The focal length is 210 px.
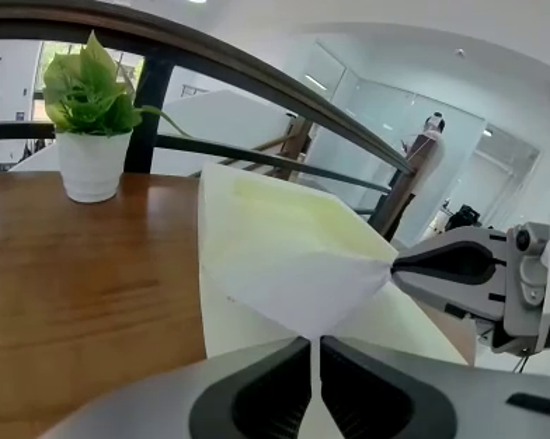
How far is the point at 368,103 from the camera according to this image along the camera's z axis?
3465 millimetres

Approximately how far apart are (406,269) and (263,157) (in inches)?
21.88

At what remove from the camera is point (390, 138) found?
3176 mm

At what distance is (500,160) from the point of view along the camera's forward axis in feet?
7.114

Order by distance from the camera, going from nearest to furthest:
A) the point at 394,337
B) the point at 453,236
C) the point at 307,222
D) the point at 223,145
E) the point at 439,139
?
the point at 453,236 → the point at 394,337 → the point at 307,222 → the point at 223,145 → the point at 439,139

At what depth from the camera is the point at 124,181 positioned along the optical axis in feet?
1.147

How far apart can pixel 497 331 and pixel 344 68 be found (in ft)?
14.907

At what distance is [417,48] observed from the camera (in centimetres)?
251.7

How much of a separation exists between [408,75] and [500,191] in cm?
250.8

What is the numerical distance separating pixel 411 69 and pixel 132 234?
4.298 metres

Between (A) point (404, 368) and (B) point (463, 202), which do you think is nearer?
(A) point (404, 368)

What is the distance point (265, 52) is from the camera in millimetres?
2949

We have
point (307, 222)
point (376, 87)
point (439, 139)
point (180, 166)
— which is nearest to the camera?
point (307, 222)

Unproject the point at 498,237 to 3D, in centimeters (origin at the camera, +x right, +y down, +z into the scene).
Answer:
(20.3, 1.3, 12.9)

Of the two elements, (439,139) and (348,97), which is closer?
(439,139)

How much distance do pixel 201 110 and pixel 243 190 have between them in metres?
1.856

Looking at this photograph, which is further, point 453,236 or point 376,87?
point 376,87

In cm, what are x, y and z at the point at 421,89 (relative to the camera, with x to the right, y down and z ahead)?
(229.1, -222.4, 268.3)

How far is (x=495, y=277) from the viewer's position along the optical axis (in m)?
0.111

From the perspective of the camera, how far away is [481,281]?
0.386 feet

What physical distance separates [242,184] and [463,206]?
4.228 metres

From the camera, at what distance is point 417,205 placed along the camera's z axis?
2.890 m

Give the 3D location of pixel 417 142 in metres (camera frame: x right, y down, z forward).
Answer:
(1.057, -0.616, 1.348)
